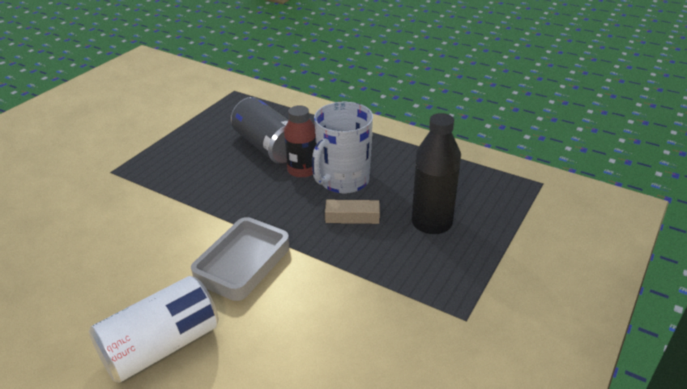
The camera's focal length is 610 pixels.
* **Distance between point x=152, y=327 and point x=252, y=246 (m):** 0.199
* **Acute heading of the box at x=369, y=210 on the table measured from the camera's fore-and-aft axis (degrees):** 87
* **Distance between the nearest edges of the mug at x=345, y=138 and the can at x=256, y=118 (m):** 0.048
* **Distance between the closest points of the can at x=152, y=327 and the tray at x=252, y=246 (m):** 0.026
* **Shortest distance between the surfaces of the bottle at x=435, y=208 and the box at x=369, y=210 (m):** 0.045
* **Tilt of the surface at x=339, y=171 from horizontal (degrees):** 88
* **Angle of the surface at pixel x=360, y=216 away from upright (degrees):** 1
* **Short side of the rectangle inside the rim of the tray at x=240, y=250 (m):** 0.066
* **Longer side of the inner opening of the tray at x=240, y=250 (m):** 0.103
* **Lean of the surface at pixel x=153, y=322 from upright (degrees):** 58
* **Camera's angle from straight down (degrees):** 52
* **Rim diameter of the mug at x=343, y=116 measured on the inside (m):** 0.080
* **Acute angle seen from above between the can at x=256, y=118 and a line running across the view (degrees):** 52
